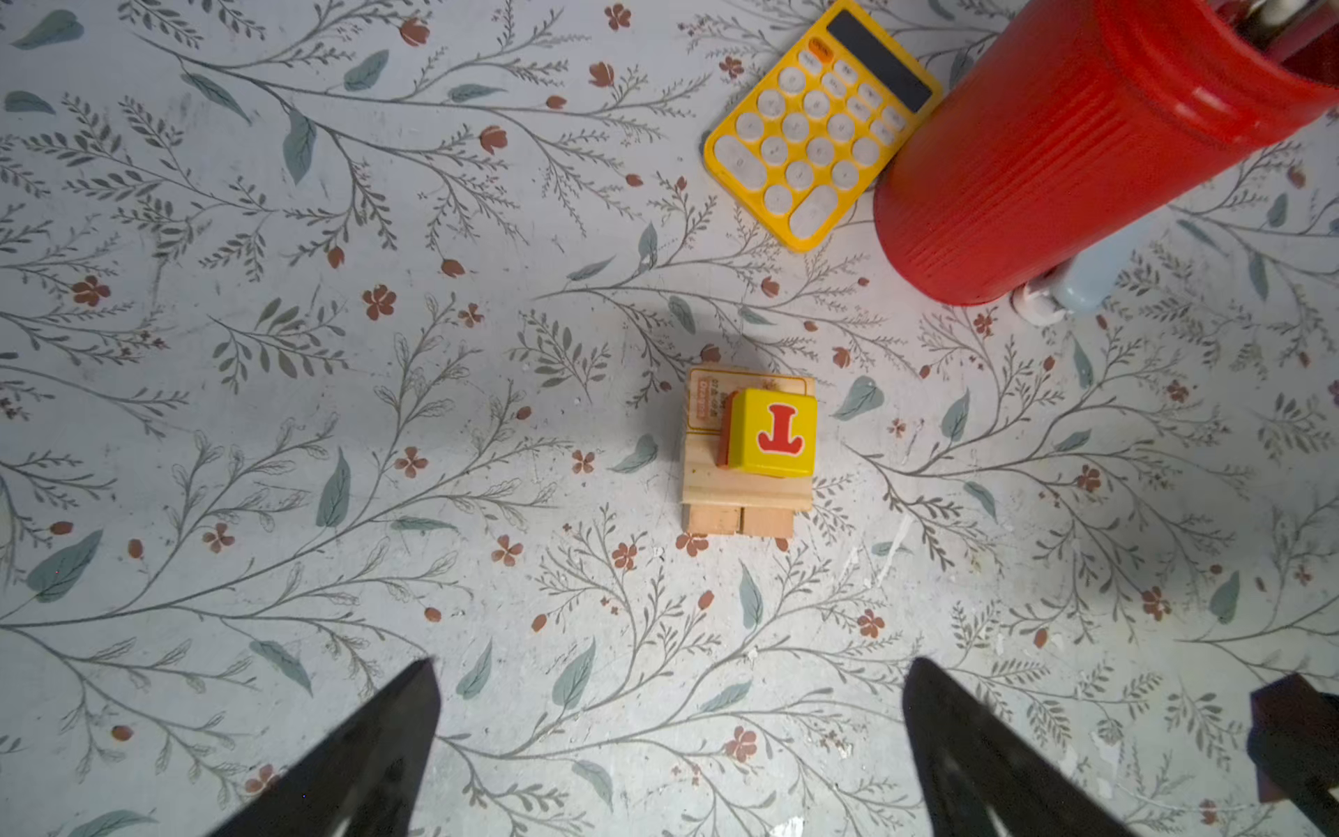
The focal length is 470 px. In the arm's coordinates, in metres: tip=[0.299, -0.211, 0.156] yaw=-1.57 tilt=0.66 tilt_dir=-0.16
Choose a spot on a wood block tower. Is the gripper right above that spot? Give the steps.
Wood block tower: at (747, 499)
Where the gripper would land: (626, 584)
Gap right in the image: about 0.051 m
Gap up in the image: about 0.039 m
Image right, in the arm's axes = (cos(yaw), sin(yaw)) = (cos(-1.57), sin(-1.57)) = (0.001, -1.000)
Image up, in the arm's axes = (-sin(yaw), cos(yaw)) = (1.000, 0.001)
Move = gap right * image right + gap up * image up = 0.051 * (0.001, -1.000) + 0.039 * (1.000, 0.001) = (0.039, -0.051) m
New position = tip + move = (0.299, -0.211) + (0.039, -0.051) = (0.338, -0.262) m
Distance to move = sqrt(0.039^2 + (-0.051)^2) = 0.064 m
Lined up (within 0.02 m)? 0.064 >= 0.02, so no
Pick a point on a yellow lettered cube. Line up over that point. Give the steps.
Yellow lettered cube: at (773, 433)
Where the gripper would land: (626, 584)
Gap right in the image: about 0.050 m
Gap up in the image: about 0.061 m
Image right, in the arm's axes = (cos(yaw), sin(yaw)) = (cos(-1.57), sin(-1.57)) = (0.001, -1.000)
Image up, in the arm's axes = (-sin(yaw), cos(yaw)) = (1.000, 0.001)
Move = gap right * image right + gap up * image up = 0.050 * (0.001, -1.000) + 0.061 * (1.000, 0.001) = (0.061, -0.050) m
New position = tip + move = (0.299, -0.211) + (0.061, -0.050) = (0.360, -0.261) m
Distance to move = sqrt(0.061^2 + (-0.050)^2) = 0.079 m
Lined up already (within 0.02 m)? 0.079 >= 0.02, so no
